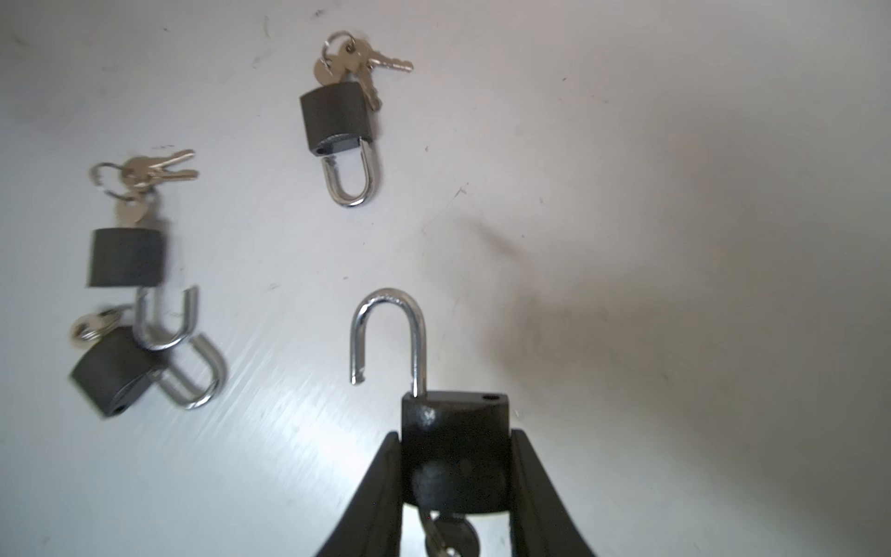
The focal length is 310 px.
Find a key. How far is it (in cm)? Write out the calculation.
Position in the image: (450, 535)
Edge pixels: (425, 533), (476, 533)
Apparent size = 476 − 425 = 51 px
Real size ≈ 1.5 cm
Distance = focal length × real size / apparent size = 310 × 1.5 / 51 = 9.1 cm
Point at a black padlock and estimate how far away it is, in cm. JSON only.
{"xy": [455, 458], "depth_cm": 8.5}
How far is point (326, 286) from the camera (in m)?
0.162
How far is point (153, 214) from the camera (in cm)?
17.0
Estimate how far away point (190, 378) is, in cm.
16.0
